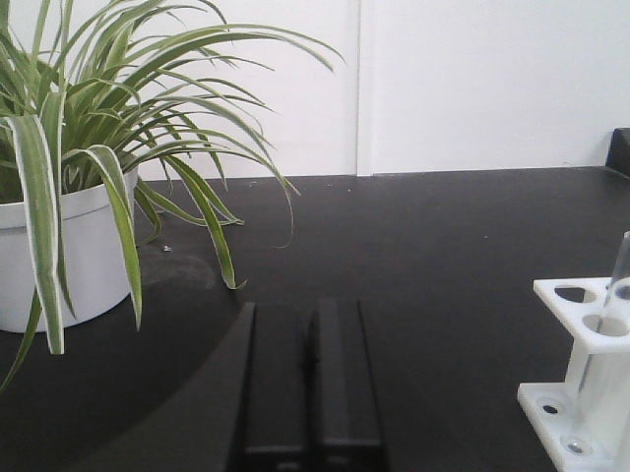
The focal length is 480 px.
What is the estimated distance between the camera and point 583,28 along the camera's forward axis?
0.77 metres

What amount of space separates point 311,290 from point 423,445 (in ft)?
1.39

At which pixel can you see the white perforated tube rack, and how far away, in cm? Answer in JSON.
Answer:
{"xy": [567, 318], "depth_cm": 28.2}

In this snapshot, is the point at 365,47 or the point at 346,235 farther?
the point at 365,47

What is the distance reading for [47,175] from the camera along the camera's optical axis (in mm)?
280

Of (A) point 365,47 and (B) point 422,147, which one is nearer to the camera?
(A) point 365,47

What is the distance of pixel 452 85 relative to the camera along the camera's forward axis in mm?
797

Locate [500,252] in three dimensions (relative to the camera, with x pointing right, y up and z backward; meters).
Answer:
(0.227, -0.044, -0.563)

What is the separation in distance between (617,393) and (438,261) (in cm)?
26.6

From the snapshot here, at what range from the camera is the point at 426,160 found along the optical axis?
0.84 meters

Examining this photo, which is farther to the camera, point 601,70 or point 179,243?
point 601,70

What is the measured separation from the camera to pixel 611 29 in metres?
0.77

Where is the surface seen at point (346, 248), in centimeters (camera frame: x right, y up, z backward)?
(5.2, -4.1, -57.8)

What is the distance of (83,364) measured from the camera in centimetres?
39.2

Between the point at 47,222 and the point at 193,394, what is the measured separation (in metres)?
0.22

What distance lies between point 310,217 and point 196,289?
0.721ft

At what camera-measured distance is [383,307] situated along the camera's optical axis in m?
0.46

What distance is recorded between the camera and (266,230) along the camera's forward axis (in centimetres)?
62.8
